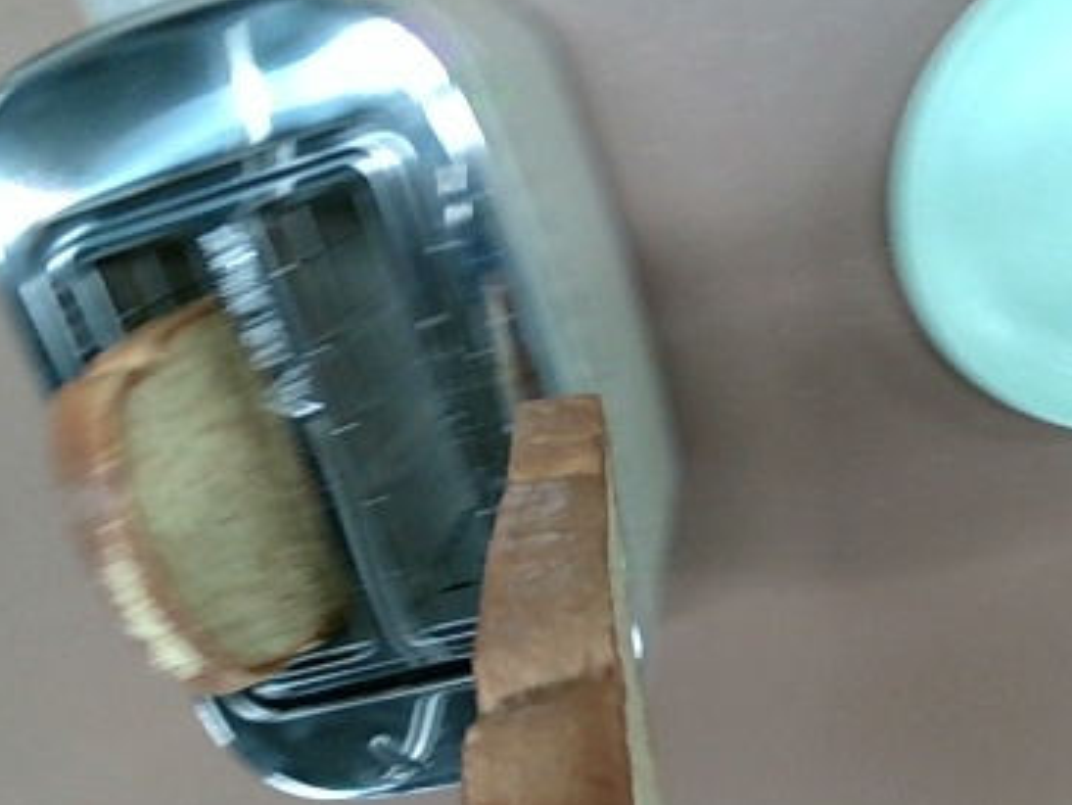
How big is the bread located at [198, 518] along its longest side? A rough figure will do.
Approximately 10 cm.
